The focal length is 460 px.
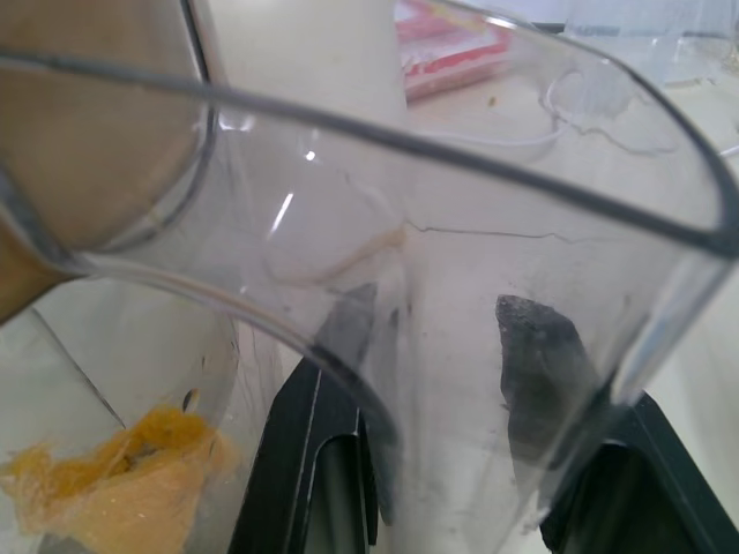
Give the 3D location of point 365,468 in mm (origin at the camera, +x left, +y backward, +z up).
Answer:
(0, -68, -29)

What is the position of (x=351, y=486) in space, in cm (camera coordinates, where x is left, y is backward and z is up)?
(0.2, -6.6, -3.0)

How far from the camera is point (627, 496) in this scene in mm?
64

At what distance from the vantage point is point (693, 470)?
0.202 ft

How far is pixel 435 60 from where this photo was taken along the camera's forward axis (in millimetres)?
334

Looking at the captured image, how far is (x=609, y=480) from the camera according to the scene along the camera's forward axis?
0.065 m

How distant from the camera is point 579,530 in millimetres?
70

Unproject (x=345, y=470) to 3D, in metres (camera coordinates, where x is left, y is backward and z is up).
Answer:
(0.003, -0.064, -0.027)

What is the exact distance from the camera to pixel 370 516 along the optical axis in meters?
0.071

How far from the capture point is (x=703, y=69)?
40.4 cm

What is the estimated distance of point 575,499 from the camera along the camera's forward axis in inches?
2.74

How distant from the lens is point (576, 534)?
7.0 centimetres
